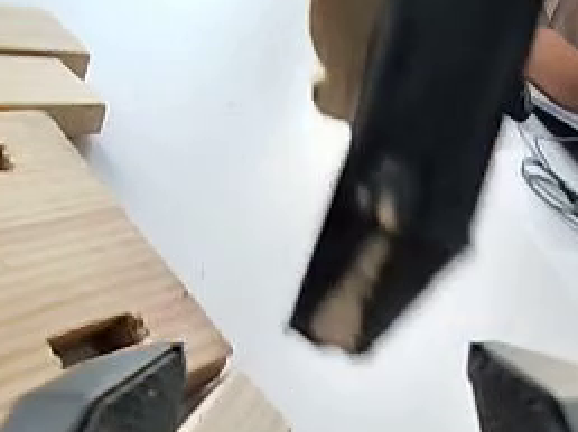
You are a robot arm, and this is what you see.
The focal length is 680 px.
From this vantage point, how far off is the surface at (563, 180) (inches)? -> Maybe 31.1 in.
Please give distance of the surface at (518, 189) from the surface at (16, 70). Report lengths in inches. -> Close to 19.9 in.
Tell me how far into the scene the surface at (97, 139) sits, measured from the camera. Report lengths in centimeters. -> That's 35.3 cm.
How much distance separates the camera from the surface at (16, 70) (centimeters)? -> Its depth is about 32.6 cm.
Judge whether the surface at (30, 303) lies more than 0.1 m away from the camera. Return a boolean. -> True
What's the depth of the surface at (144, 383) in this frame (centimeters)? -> Its depth is about 8.9 cm.
